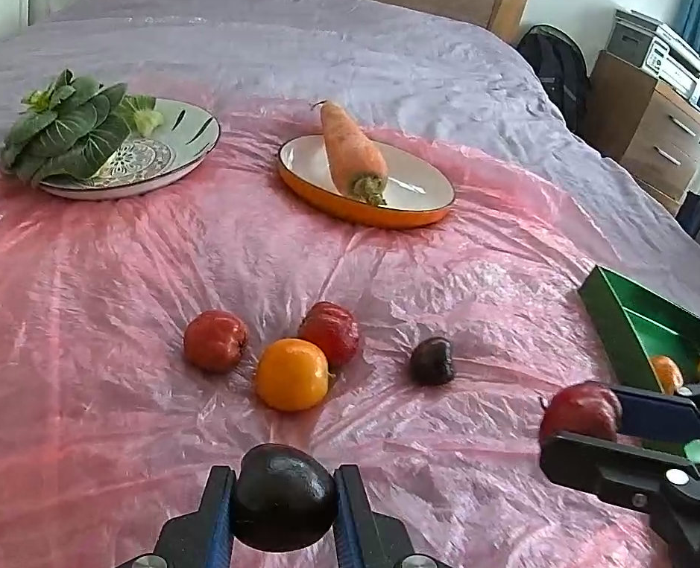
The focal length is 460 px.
(1) How far does the pink plastic sheet at (99, 321) lie from the point of view of this shot? Answer in a sentence.
Solution: The depth is 8.5 inches.
(2) How far does the orange-rimmed dish at (367, 208) lie from the point of view of this shot? Answer in a sentence.
Solution: The depth is 14.6 inches.
(3) How far does the surface at (173, 30) lie from the point of view of this shot? Answer in a sentence.
Solution: The depth is 31.6 inches.
(4) How far does the surface at (501, 380) lie from the point of view of this shot? Answer in a sentence.
Solution: The depth is 10.6 inches.
(5) How far does the surface at (77, 397) lie from the point of view of this shot? Answer in a sentence.
Solution: The depth is 7.1 inches.
(6) How far does the surface at (410, 275) lie from the point of view of this shot? Answer in a sentence.
Solution: The depth is 12.3 inches.
(7) What's the camera depth reading for the surface at (490, 299)? Answer in a sentence.
Solution: The depth is 12.9 inches.
(8) Which is nearer to the camera, would you say: the surface at (297, 290) or the surface at (392, 245)? Answer in a sentence.
Solution: The surface at (297, 290) is in front.
